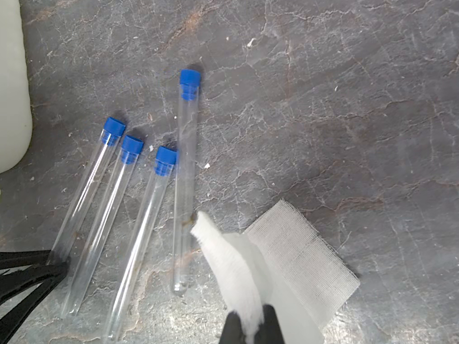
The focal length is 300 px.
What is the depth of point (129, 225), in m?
0.258
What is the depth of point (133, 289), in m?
0.253
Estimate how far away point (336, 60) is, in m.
0.216
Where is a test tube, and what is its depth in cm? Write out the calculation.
Position in the image: (167, 155)
Edges: (109, 340), (168, 148)
Apparent size = sqrt((168 - 109)**2 + (340 - 148)**2) = 201 px
Physical size ~ 16.0 cm
Depth = focal length * physical size / apparent size = 300 * 16.0 / 201 = 23.9 cm
